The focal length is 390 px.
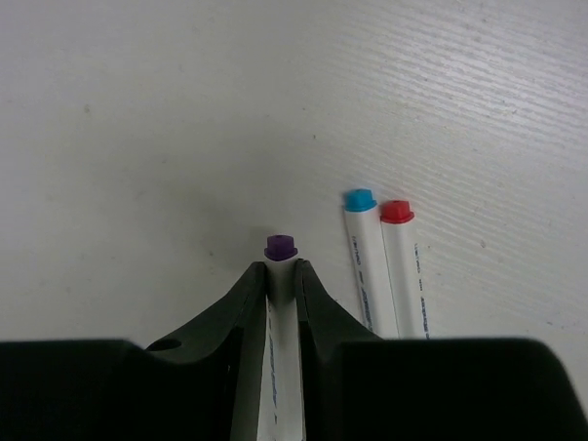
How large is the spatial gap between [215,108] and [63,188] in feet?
0.257

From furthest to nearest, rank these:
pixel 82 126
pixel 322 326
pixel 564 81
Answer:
1. pixel 82 126
2. pixel 564 81
3. pixel 322 326

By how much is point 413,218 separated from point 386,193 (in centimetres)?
1.5

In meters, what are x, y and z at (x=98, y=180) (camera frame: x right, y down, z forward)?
(-0.085, -0.017, 0.167)

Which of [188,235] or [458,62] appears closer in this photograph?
[458,62]

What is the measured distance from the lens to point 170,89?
154 mm

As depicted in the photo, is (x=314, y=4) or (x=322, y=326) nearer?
(x=322, y=326)

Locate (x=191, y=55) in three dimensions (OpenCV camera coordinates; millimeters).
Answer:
(-40, -65, 150)

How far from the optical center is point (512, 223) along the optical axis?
151 mm

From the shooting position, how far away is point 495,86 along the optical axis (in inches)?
5.51

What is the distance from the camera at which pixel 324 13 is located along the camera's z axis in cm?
14.1

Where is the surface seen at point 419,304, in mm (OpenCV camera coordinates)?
(52, 35, 159)

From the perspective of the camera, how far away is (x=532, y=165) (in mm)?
145

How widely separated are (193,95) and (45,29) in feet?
0.216

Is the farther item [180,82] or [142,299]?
[142,299]

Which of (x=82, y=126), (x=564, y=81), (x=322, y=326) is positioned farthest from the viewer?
(x=82, y=126)

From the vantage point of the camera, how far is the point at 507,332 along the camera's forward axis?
16.1 centimetres

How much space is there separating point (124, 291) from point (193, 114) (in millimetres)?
87

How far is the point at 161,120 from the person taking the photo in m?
0.157

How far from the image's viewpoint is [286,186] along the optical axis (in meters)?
0.158

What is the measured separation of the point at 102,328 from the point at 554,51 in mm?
221

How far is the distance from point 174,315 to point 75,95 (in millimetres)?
104

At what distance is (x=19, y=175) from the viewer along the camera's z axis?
0.558ft
